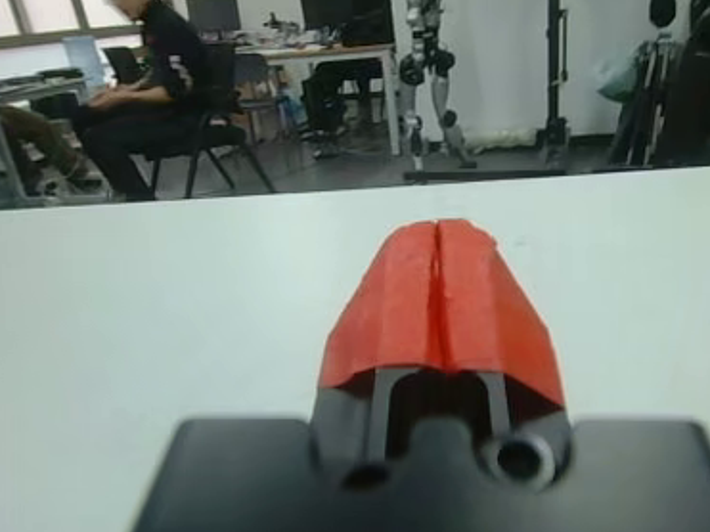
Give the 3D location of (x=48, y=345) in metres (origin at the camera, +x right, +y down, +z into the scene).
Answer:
(-0.205, 0.054, 0.417)

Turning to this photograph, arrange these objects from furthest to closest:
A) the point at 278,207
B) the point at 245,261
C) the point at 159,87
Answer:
the point at 159,87 > the point at 278,207 > the point at 245,261

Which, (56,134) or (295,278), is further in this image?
(56,134)

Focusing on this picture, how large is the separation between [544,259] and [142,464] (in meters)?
0.303

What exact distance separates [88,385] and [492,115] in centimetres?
319.2

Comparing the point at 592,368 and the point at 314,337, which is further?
the point at 314,337

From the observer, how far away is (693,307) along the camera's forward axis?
33.2cm

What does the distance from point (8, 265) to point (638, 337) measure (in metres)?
0.569

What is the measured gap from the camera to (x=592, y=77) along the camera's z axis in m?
2.990

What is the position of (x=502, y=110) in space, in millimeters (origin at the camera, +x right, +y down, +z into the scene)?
(845, -895, 3225)

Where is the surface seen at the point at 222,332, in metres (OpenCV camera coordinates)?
(-0.087, 0.045, 0.397)

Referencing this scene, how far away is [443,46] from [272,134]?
147.9 centimetres

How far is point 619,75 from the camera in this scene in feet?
8.936

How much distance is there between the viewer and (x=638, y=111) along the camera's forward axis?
2.260 meters

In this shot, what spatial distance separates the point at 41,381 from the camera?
14.70 inches

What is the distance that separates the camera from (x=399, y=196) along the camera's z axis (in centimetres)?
64.4

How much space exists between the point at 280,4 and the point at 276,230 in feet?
14.251

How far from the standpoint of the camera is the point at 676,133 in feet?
6.183

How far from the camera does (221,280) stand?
482 millimetres

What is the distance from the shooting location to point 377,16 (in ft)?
11.380

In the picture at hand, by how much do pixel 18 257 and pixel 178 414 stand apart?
1.272 ft

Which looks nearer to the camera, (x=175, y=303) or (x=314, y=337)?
(x=314, y=337)

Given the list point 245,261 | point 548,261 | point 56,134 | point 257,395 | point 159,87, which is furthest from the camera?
point 56,134
